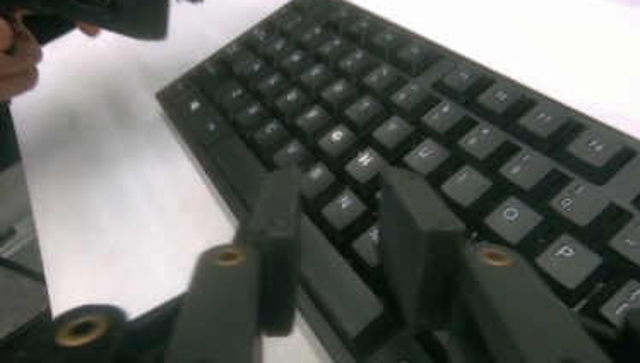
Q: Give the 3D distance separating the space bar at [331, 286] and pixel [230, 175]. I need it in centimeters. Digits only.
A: 7.2
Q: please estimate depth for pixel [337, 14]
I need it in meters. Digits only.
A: 0.212
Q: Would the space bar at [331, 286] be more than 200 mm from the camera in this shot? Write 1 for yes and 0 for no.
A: 0
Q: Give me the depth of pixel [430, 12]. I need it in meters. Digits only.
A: 0.230
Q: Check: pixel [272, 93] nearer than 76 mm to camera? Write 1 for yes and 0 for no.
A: 0
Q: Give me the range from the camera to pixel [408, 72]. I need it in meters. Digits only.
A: 0.178
